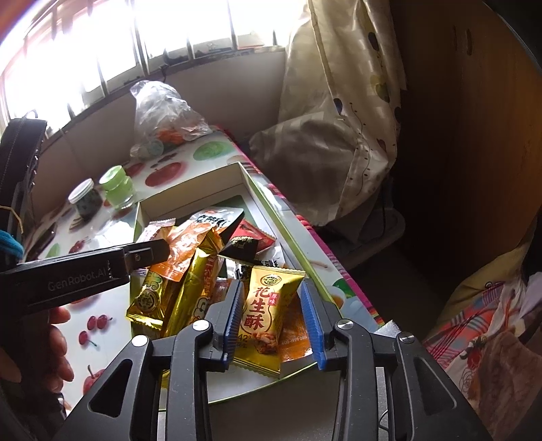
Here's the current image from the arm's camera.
whether the spot at (388, 231) is farther from the viewer than the spot at (159, 276)
Write 1 for yes and 0 for no. 1
whether the spot at (111, 189) is farther from the viewer than the spot at (390, 159)
Write 1 for yes and 0 for no. 0
whether the spot at (207, 237) is farther from the viewer than the spot at (414, 92)
Write 1 for yes and 0 for no. 0
Estimate the distance from the camera to the spot at (106, 323). Give it in millimeters. Tell me briefly. 159 mm.
dist the spot at (414, 92) to the spot at (390, 159)? Give it in millimeters. Tell me briefly. 296 mm
